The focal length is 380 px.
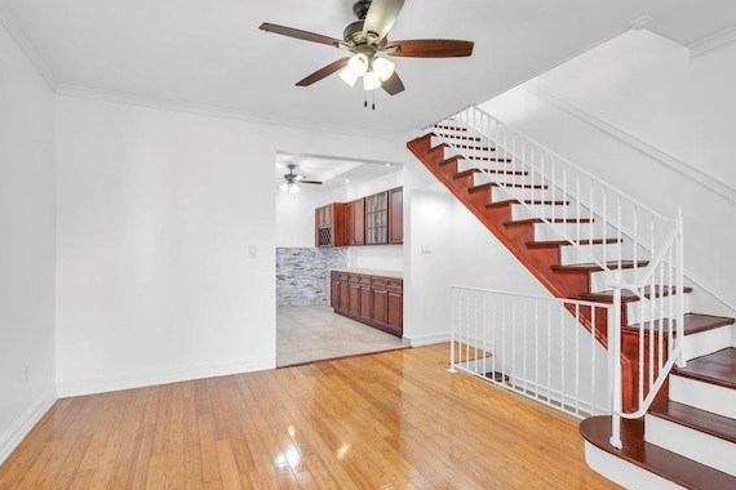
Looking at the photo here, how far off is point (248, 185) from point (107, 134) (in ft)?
4.41

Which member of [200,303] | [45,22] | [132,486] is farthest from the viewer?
[200,303]

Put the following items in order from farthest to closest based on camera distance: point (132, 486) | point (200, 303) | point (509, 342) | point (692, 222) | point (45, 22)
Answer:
point (509, 342)
point (200, 303)
point (692, 222)
point (45, 22)
point (132, 486)

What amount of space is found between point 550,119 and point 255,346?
164 inches

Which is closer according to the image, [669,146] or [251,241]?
[669,146]

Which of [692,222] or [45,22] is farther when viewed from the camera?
[692,222]

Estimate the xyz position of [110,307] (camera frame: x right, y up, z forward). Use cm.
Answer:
(-243, -59, 349)

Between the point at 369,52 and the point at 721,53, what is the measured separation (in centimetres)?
276

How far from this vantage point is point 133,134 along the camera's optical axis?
3.63 metres

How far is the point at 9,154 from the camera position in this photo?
2463mm

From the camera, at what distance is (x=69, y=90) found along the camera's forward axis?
338cm

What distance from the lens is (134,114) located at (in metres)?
3.64

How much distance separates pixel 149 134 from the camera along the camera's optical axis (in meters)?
3.69

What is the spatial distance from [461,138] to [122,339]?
456cm

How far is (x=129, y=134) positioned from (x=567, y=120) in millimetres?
4488

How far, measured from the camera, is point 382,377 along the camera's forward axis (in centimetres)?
383

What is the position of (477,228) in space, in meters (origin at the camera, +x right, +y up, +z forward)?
(1.50, 0.22, 5.18)

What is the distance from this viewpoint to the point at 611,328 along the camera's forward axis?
237cm

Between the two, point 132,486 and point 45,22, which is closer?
point 132,486

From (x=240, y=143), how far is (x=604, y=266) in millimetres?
3629

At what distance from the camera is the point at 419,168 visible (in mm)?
5086

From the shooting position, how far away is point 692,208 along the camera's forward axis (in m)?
3.10

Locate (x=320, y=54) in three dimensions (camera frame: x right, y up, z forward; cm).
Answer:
(-36, 146, 291)
